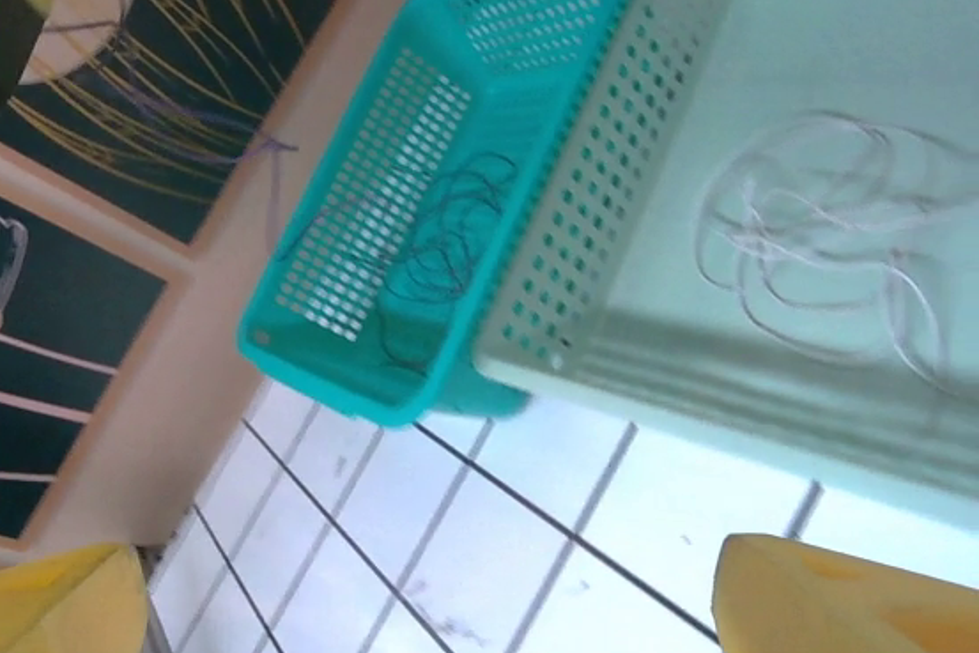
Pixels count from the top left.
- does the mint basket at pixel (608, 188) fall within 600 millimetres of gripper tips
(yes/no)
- Yes
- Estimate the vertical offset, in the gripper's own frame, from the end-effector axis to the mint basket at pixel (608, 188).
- Down: 47 millimetres
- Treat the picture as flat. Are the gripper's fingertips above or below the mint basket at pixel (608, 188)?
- Below
